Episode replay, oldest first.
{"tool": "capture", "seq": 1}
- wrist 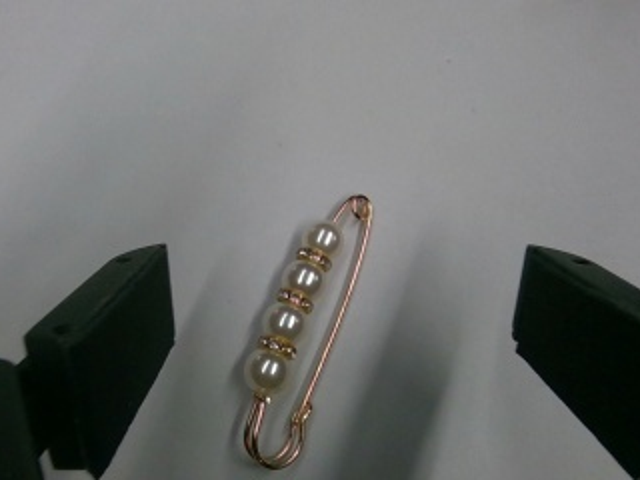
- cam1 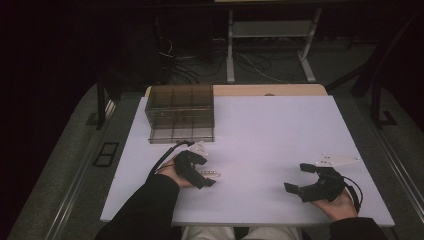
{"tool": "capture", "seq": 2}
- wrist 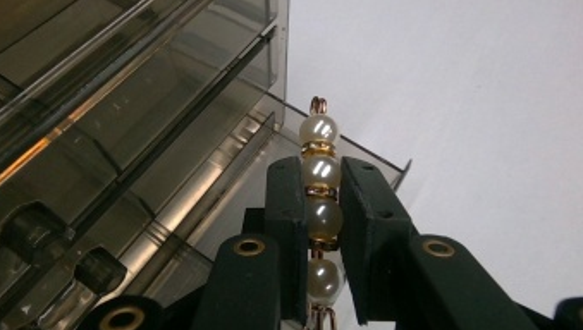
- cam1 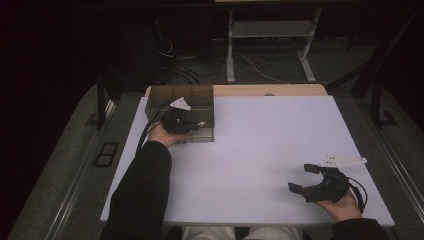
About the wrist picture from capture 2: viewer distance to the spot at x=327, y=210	3.6 inches
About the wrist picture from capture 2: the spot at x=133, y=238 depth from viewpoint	5.1 inches
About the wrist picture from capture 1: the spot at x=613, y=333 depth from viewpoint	2.8 inches
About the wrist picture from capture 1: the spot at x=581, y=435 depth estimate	4.9 inches
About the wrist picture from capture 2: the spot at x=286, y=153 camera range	7.5 inches
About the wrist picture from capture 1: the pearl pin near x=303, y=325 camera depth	4.5 inches
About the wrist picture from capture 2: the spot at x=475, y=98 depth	8.5 inches
